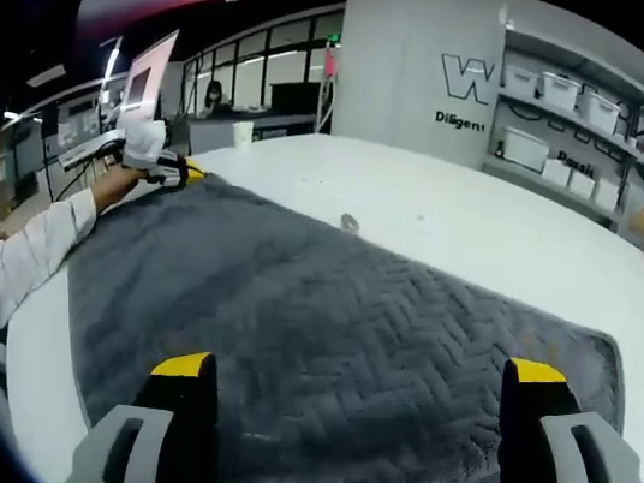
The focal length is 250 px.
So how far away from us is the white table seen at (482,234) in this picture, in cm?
33.4 centimetres

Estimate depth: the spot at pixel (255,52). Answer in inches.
147.7 inches

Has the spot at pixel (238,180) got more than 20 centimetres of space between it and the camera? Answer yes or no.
yes

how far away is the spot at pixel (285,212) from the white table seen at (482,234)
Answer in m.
0.296 metres

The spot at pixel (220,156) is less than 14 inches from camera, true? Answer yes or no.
no

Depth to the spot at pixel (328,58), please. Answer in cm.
223.1 centimetres

